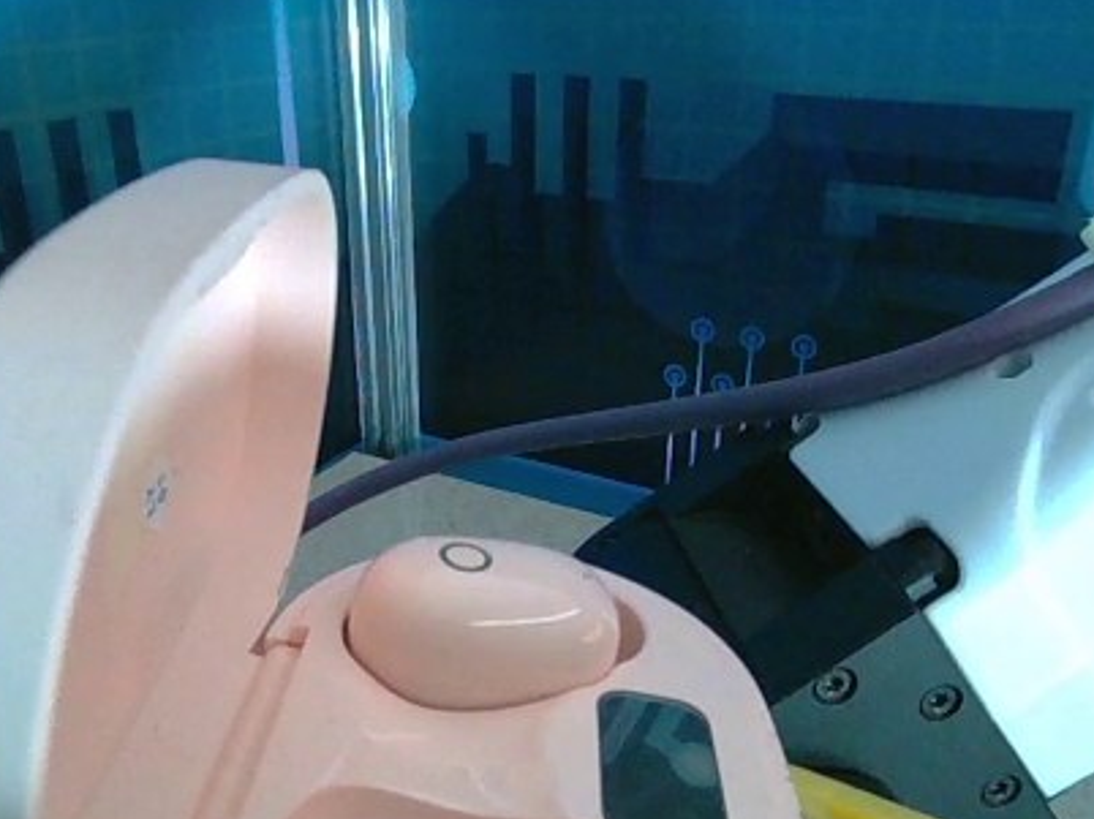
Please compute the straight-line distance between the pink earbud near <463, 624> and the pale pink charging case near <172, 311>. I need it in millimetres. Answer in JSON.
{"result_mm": 37}
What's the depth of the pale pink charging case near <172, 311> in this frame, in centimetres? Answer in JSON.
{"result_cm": 4.9}
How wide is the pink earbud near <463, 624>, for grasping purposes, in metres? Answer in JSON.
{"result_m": 0.021}
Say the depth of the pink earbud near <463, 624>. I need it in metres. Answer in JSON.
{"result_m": 0.077}
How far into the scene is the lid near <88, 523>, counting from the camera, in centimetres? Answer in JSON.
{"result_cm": 4.0}
